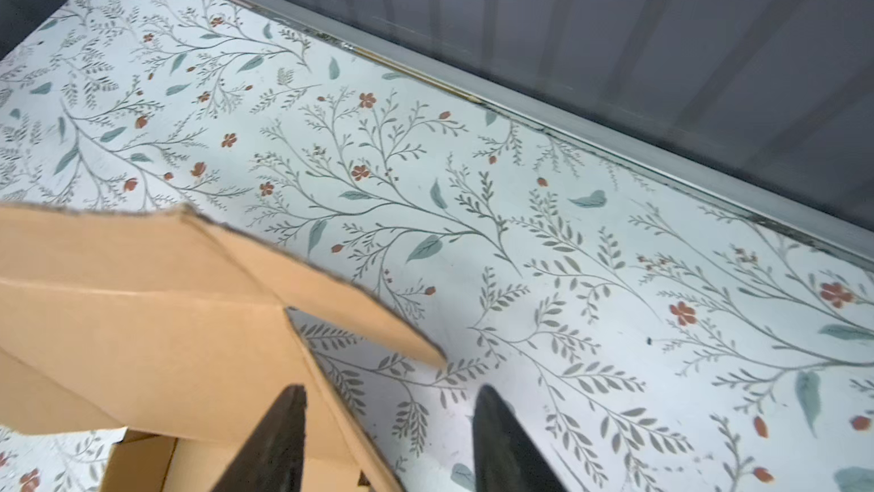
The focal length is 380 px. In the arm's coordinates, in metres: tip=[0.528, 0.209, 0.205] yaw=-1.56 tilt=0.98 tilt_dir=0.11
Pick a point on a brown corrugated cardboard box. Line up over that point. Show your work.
Brown corrugated cardboard box: pixel (81, 320)
Where the gripper would land: (434, 416)
Offset right in the picture ≈ -0.116 m
Offset up in the picture ≈ 0.025 m
Picture right, in the arm's axes = (cos(yaw), sin(yaw)) = (cos(-1.56), sin(-1.56)) = (0.011, -1.000)
Picture up, in the arm's axes = (-sin(yaw), cos(yaw)) = (1.000, 0.011)
Move = offset right · picture right + offset up · picture up = -0.116 · (0.011, -1.000) + 0.025 · (1.000, 0.011) = (0.024, 0.116) m
New position = tip + move = (0.528, 0.209) + (0.024, 0.116) = (0.552, 0.325) m
Length of the move = √(0.024² + 0.116²) = 0.118 m
Lined up before moving (within 0.02 m)? 0.118 ≥ 0.02, so no
